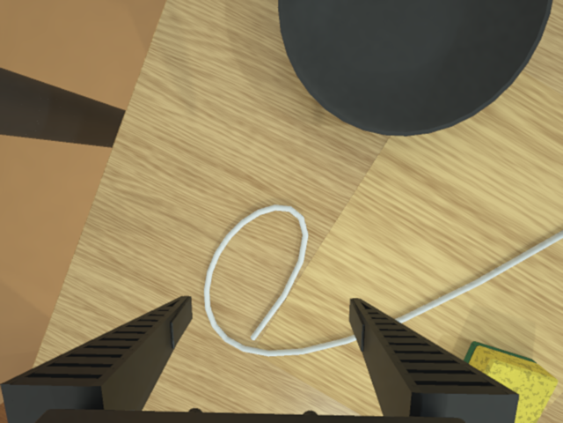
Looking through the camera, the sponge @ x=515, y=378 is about 22.2 cm away.
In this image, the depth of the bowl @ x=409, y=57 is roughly 21.2 cm.
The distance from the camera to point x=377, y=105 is 21.2 cm.
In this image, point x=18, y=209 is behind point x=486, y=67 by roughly 99.4 cm.
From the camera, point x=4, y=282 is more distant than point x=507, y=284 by 101.1 cm.
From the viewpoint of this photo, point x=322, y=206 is 23.8 cm away.
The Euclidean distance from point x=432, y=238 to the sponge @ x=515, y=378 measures 12.9 cm.
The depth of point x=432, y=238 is 23.6 cm.
